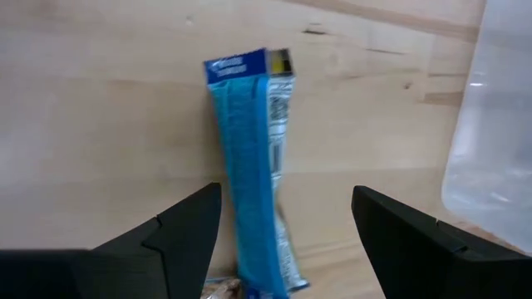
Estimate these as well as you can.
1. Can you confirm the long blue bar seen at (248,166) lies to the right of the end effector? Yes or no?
no
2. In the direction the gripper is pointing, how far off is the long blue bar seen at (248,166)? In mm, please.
16 millimetres.
